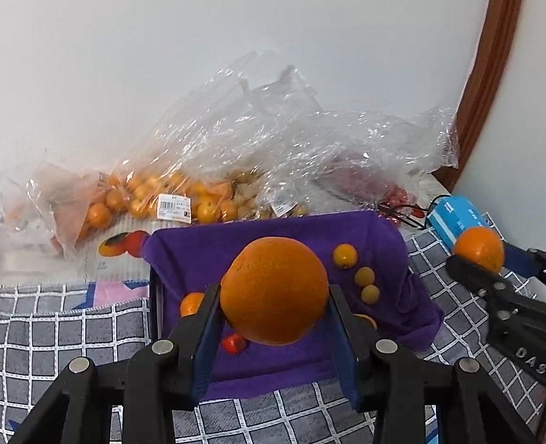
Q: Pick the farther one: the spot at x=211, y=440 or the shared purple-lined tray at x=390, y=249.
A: the shared purple-lined tray at x=390, y=249
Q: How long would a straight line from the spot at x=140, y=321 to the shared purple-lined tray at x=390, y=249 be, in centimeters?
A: 34.2 cm
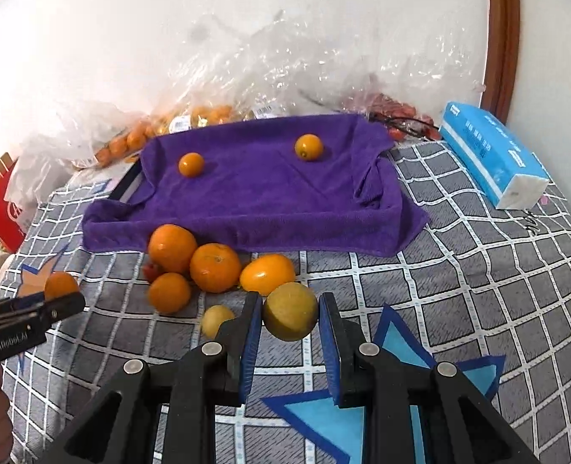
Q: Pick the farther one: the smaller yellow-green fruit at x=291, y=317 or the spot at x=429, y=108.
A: the spot at x=429, y=108
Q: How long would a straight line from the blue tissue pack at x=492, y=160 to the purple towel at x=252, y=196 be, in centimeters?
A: 27.5 cm
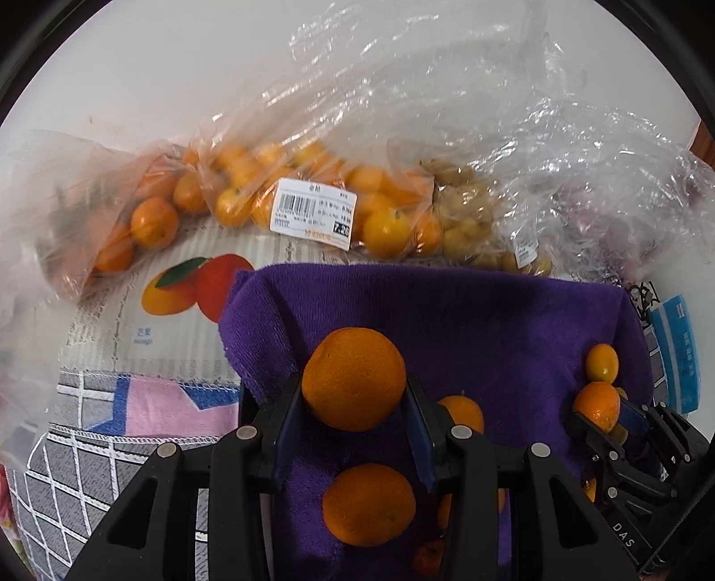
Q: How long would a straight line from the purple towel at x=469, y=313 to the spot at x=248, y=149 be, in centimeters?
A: 17.9 cm
